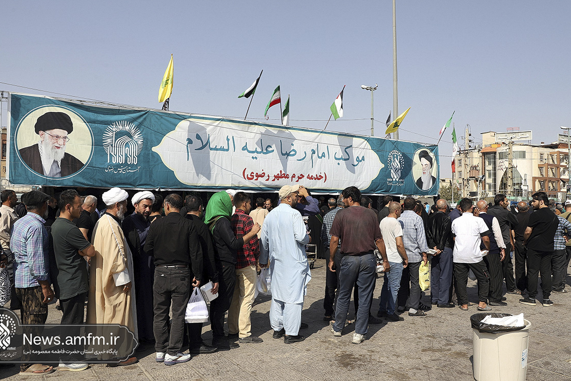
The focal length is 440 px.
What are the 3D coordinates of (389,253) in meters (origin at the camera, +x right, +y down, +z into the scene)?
(1.52, 0.92, 6.39)

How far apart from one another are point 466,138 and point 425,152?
202 ft

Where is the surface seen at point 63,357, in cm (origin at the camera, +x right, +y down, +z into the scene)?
(-228, 171, 444)

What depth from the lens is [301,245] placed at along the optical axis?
5.42 m

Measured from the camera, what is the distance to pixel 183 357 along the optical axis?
15.0 ft

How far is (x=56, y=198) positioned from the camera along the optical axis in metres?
9.50

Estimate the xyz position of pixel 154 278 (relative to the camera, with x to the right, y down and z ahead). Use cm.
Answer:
(-141, 94, 466)

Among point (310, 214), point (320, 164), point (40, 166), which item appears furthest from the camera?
point (320, 164)

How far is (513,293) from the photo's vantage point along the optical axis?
8.30 m

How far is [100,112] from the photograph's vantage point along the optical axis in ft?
34.5

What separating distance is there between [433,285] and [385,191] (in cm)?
1017

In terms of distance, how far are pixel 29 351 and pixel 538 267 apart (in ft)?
24.8

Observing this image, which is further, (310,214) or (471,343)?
(310,214)

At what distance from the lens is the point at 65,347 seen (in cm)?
444

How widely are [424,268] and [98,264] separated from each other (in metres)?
4.88

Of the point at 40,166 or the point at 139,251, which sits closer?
the point at 139,251

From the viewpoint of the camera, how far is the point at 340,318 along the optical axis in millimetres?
5492

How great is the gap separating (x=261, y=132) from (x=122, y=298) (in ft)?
31.0

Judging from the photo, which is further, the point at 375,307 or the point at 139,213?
the point at 375,307

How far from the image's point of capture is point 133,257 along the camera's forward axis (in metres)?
5.01

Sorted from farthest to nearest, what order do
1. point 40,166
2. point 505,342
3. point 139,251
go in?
1. point 40,166
2. point 139,251
3. point 505,342

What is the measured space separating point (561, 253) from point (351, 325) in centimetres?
446

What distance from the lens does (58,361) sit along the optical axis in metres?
4.42
